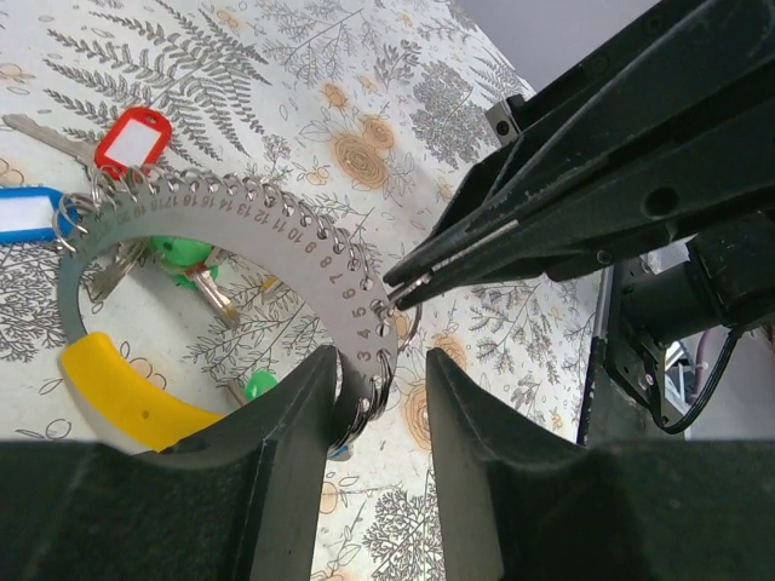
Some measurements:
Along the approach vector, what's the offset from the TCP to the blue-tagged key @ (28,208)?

2.2 in

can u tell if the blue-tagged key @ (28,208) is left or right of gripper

left

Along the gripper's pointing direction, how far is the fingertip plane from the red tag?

4.4 in

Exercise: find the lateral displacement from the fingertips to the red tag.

left 4.4 in

